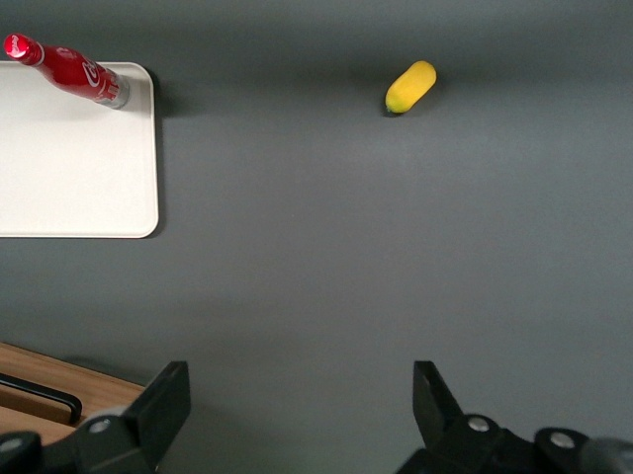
Prompt: From the image, estimate how long the yellow fruit at (416, 81) really is.
(A) 8.4 cm
(B) 4.6 cm
(C) 15.4 cm
Response: (A)

Prompt: the yellow fruit at (416, 81) broader than 2.8 cm
(A) Yes
(B) No
Response: (A)

Prompt: Give an estimate of the distance between the bottle at (64, 66) and the tray at (77, 158).
(A) 11.1 cm
(B) 18.4 cm
Response: (B)

Prompt: How far away does the tray at (77, 158) sit from the point where this was shot?
(A) 59.2 cm
(B) 164.9 cm
(C) 98.8 cm
(D) 35.5 cm
Response: (A)

